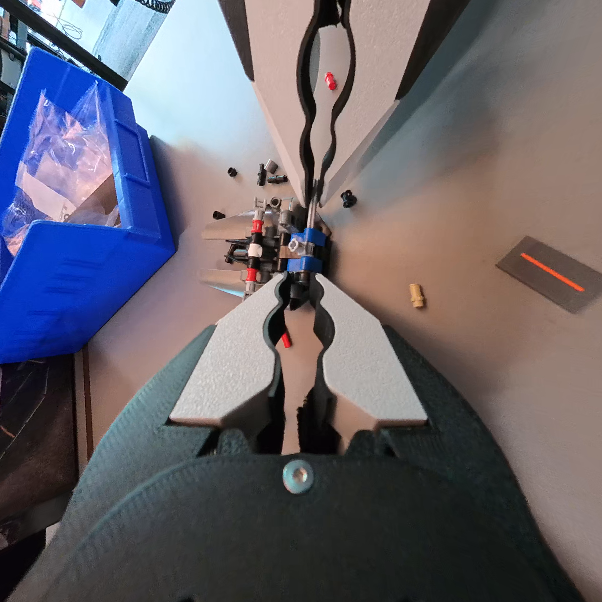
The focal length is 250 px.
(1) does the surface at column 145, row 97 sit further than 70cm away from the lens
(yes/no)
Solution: No.
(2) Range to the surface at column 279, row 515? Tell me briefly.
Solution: Roughly 4.4cm.
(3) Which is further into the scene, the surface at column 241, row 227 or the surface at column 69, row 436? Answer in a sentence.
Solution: That's the surface at column 69, row 436.
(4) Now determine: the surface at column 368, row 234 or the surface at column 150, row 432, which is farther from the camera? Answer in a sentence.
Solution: That's the surface at column 368, row 234.
